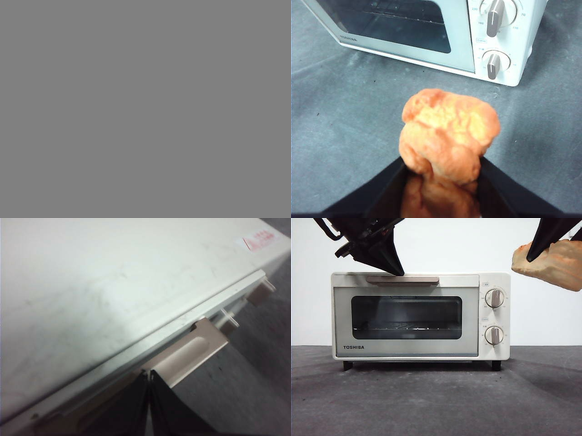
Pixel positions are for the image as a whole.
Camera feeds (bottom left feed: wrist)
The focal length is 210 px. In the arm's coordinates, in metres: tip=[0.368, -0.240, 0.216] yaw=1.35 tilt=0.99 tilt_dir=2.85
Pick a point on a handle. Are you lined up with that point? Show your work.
Handle: pixel (195, 349)
Going straight down, the gripper lands at: (148, 368)
Offset right in the image ≈ 0.031 m
Offset up in the image ≈ 0.013 m
Image right, in the arm's axes = (cos(yaw), sin(yaw)) = (cos(1.35), sin(1.35)) = (0.219, 0.976)
Image up, in the arm's axes = (-sin(yaw), cos(yaw)) = (-0.976, 0.219)
Move = offset right * image right + offset up * image up = 0.031 * (0.219, 0.976) + 0.013 * (-0.976, 0.219) = (-0.006, 0.033) m
Target = tip + move = (0.368, -0.240) + (-0.006, 0.033) = (0.362, -0.207) m
Length of the move = sqrt((-0.006)^2 + 0.033^2) = 0.034 m
Lined up (within 0.02 m)? 0.034 >= 0.02, so no
